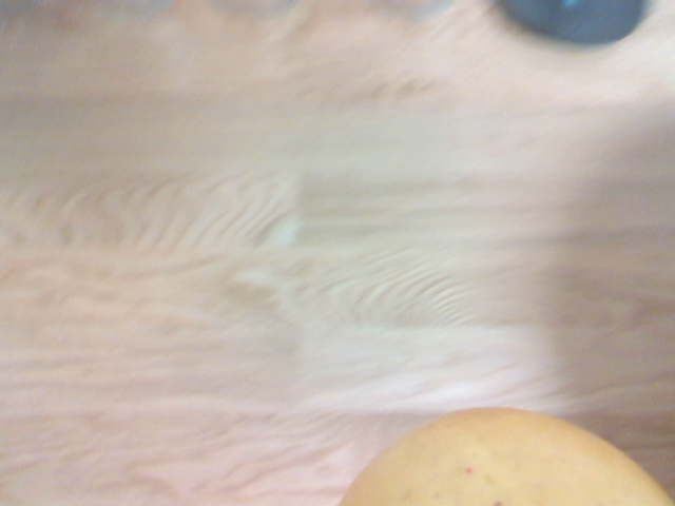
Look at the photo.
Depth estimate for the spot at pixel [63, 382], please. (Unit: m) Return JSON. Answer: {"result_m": 0.366}
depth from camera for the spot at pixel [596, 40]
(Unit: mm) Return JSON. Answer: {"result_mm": 419}
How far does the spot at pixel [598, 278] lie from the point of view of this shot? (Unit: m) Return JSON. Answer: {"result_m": 0.382}
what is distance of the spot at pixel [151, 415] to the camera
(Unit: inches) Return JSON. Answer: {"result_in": 14.2}
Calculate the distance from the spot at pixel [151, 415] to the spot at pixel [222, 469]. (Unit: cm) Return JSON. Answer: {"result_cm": 5.0}
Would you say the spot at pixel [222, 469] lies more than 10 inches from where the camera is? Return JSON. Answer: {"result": true}
